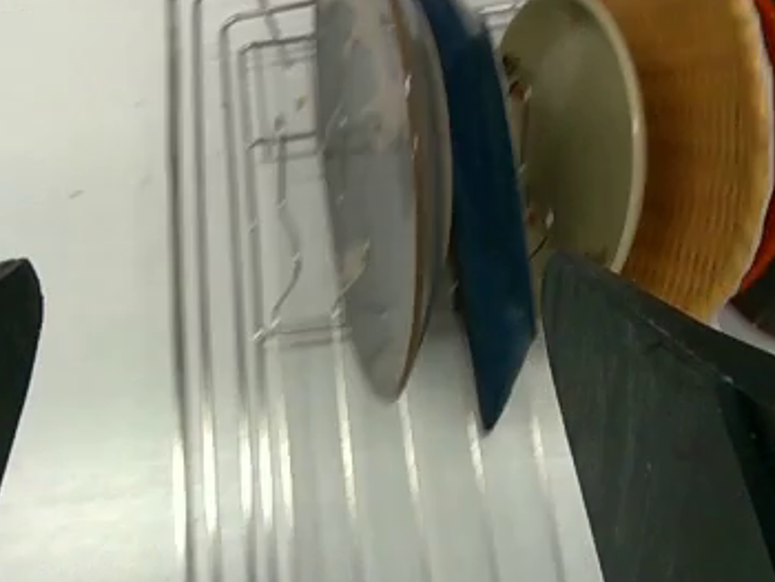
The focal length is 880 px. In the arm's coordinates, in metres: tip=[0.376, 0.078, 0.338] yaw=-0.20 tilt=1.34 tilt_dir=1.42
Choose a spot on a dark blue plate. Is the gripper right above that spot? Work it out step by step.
Dark blue plate: at (490, 253)
Going straight down, the gripper lands at: (442, 479)
Gap right in the picture ≈ 0.033 m
Gap up in the picture ≈ 0.072 m
Picture right, in the arm's axes = (cos(yaw), sin(yaw)) = (cos(-0.20), sin(-0.20)) = (0.980, -0.199)
Picture up, in the arm's axes = (-sin(yaw), cos(yaw)) = (0.199, 0.980)
Move = gap right * picture right + gap up * picture up = 0.033 * (0.980, -0.199) + 0.072 * (0.199, 0.980) = (0.047, 0.064) m
Goal = tip + move = (0.376, 0.078) + (0.047, 0.064) = (0.423, 0.142) m
Length of the move = sqrt(0.047^2 + 0.064^2) = 0.079 m
Lined up (within 0.02 m)? 0.079 >= 0.02, so no
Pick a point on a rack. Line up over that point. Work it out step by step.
Rack: at (368, 543)
Going straight down, the gripper lands at: (442, 479)
Gap right in the picture ≈ -0.037 m
Gap up in the picture ≈ -0.028 m
Picture right, in the arm's axes = (cos(yaw), sin(yaw)) = (cos(-0.20), sin(-0.20)) = (0.980, -0.199)
Picture up, in the arm's axes = (-sin(yaw), cos(yaw)) = (0.199, 0.980)
Move = gap right * picture right + gap up * picture up = -0.037 * (0.980, -0.199) + (-0.028) * (0.199, 0.980) = (-0.042, -0.020) m
Goal = tip + move = (0.376, 0.078) + (-0.042, -0.020) = (0.334, 0.058) m
Length of the move = sqrt((-0.042)^2 + (-0.020)^2) = 0.047 m
Lined up before the move (within 0.02 m)? 0.047 >= 0.02, so no
